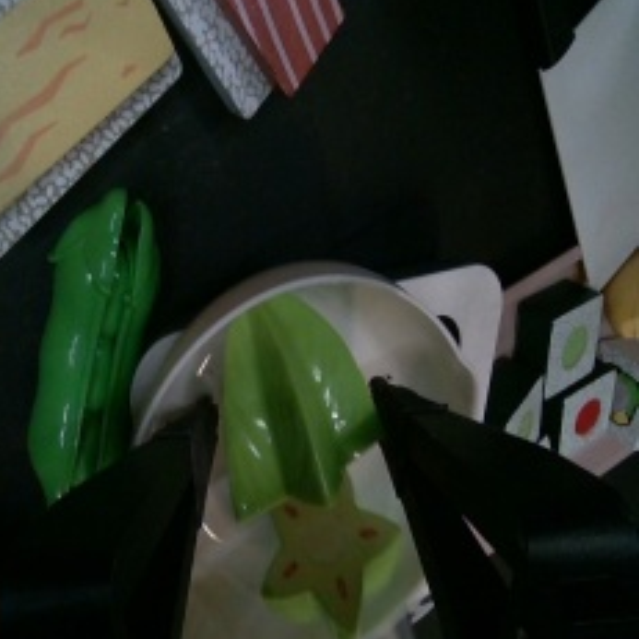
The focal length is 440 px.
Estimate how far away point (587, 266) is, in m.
0.223
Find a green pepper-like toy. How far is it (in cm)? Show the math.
Location: (106, 275)
Edge pixels: (43, 340), (136, 352)
Apparent size = √((136 - 43)² + (352 - 340)²) = 94 px
Physical size ≈ 2.9 cm
Distance = focal length × physical size / apparent size = 440 × 2.9 / 94 = 13.6 cm
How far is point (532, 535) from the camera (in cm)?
7.1
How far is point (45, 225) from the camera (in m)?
0.144
